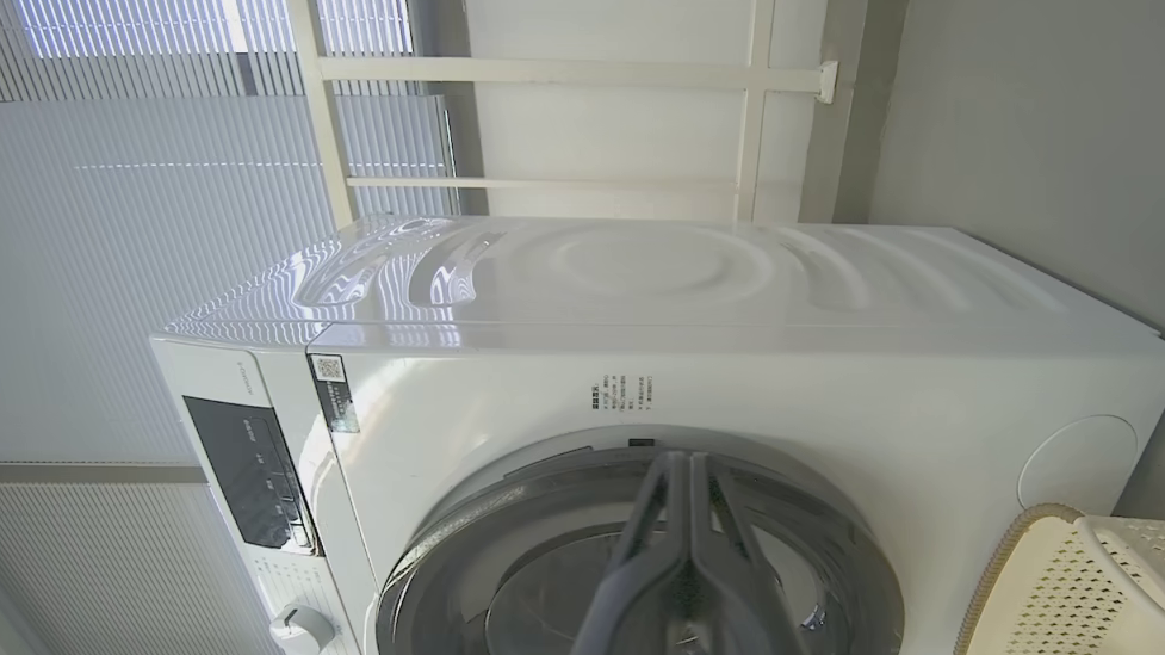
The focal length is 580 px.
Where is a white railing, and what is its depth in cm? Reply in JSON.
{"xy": [753, 79], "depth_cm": 103.8}
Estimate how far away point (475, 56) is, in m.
1.074
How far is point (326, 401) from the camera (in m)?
0.424
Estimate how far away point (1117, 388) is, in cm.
44.5
